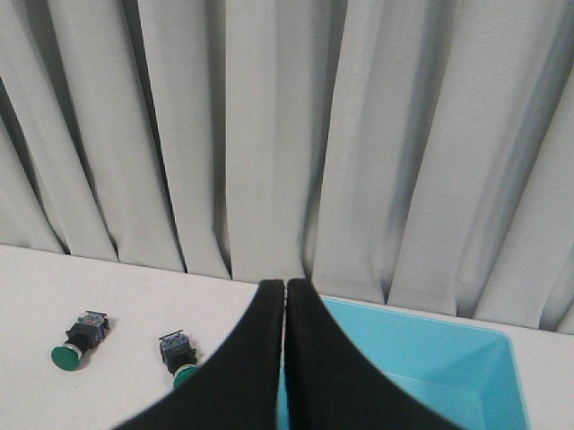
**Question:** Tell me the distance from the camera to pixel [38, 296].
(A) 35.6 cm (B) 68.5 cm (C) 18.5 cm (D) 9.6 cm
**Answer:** (B) 68.5 cm

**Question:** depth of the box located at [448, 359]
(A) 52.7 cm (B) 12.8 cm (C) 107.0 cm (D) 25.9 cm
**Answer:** (A) 52.7 cm

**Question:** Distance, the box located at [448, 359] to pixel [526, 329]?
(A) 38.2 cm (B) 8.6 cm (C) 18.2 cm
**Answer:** (C) 18.2 cm

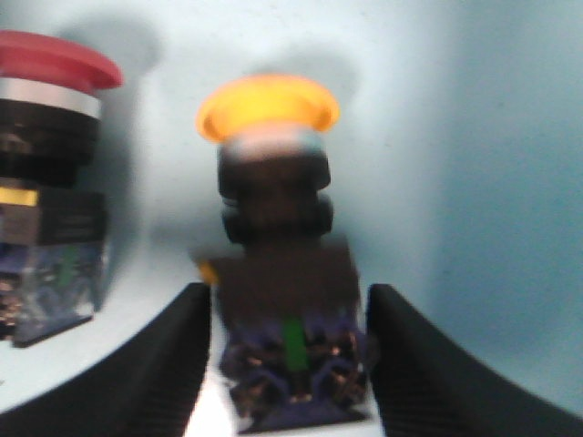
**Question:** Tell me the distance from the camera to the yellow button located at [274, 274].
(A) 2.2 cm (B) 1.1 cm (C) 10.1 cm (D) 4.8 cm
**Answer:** (C) 10.1 cm

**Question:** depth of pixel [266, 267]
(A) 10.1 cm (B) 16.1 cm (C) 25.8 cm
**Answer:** (A) 10.1 cm

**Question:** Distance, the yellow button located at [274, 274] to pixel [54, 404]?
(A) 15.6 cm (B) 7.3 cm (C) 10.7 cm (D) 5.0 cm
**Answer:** (D) 5.0 cm

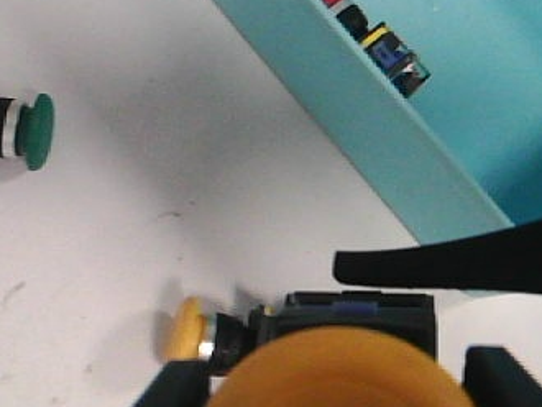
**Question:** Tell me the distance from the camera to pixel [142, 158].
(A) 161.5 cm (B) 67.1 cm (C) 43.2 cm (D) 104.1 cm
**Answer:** (C) 43.2 cm

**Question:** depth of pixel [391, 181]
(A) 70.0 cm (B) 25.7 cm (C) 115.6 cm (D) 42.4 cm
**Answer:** (D) 42.4 cm

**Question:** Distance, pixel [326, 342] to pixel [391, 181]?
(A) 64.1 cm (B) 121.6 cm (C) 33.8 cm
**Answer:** (C) 33.8 cm

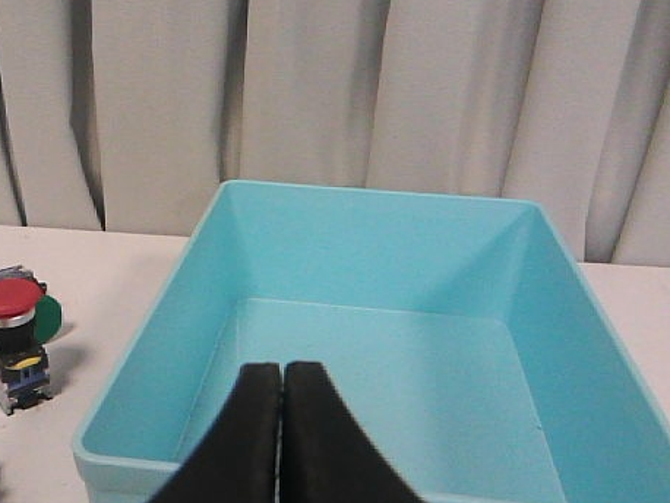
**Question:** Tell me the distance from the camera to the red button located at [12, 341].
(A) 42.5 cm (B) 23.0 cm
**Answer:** (A) 42.5 cm

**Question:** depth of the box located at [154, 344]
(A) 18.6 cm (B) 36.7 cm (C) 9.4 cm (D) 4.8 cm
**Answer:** (B) 36.7 cm

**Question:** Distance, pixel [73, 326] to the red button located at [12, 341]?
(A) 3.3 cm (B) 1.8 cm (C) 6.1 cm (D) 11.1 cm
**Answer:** (D) 11.1 cm

